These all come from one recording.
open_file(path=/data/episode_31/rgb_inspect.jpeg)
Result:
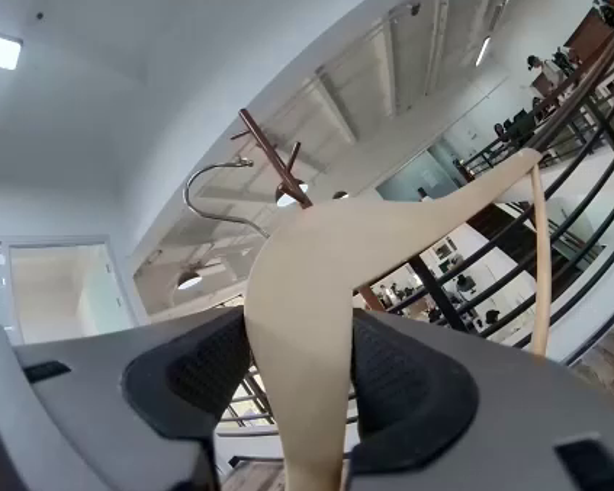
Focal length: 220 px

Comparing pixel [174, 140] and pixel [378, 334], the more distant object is pixel [174, 140].
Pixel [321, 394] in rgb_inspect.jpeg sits 0.09 m from the camera.
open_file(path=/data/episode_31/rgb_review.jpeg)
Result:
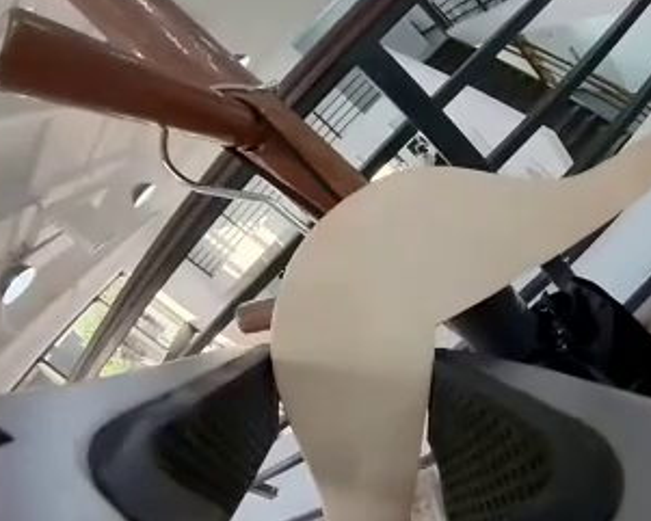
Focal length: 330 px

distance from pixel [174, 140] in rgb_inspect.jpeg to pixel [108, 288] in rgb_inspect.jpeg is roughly 1.63 m
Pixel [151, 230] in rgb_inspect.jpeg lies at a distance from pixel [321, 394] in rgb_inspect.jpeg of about 2.20 m.
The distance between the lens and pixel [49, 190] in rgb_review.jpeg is 4.27 m.
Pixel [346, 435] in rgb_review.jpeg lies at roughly 0.10 m from the camera.
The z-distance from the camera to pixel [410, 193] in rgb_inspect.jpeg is 6.05 m.
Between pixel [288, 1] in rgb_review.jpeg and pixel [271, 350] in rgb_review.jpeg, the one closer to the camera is pixel [271, 350] in rgb_review.jpeg.
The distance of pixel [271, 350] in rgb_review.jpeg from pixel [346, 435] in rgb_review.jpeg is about 0.03 m.
